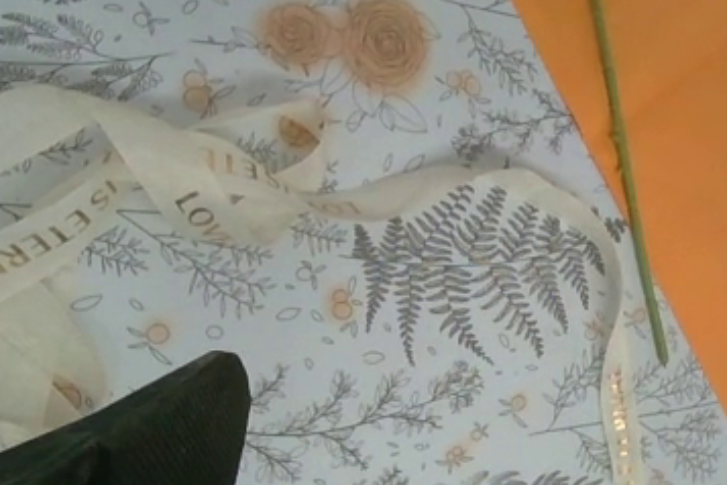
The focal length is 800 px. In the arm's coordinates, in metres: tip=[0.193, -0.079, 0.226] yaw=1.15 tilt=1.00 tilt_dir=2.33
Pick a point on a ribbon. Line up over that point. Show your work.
Ribbon: at (190, 188)
Spot straight below the gripper: (236, 325)
Error right in the picture ≈ -0.025 m
Error up in the picture ≈ 0.053 m
Picture right, in the arm's axes = (cos(yaw), sin(yaw)) = (cos(1.15), sin(1.15)) = (0.408, 0.913)
Picture up, in the arm's axes = (-sin(yaw), cos(yaw)) = (-0.913, 0.408)
Move = error right · picture right + error up · picture up = -0.025 · (0.408, 0.913) + 0.053 · (-0.913, 0.408) = (-0.059, -0.001) m
Goal = tip + move = (0.193, -0.079) + (-0.059, -0.001) = (0.134, -0.080) m
Length of the move = √((-0.059)² + (-0.001)²) = 0.059 m
Lined up before moving (within 0.02 m)? 0.059 ≥ 0.02, so no
